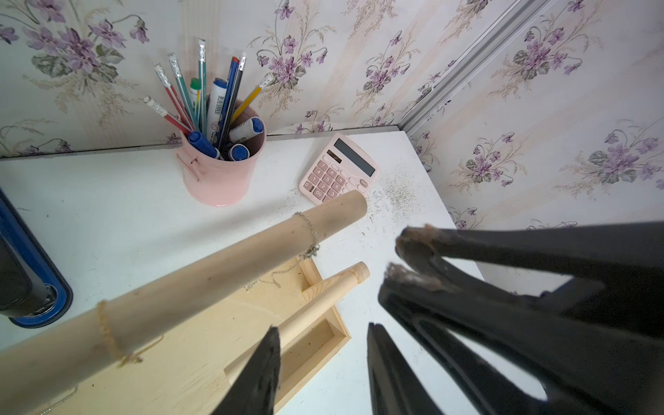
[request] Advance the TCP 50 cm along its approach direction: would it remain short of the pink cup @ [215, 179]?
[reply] No
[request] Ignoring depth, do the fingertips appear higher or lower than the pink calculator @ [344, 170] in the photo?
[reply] Lower
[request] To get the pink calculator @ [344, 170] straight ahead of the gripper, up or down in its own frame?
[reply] down
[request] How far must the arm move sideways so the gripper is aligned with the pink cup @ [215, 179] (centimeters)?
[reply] left 13.4
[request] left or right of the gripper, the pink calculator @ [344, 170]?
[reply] right
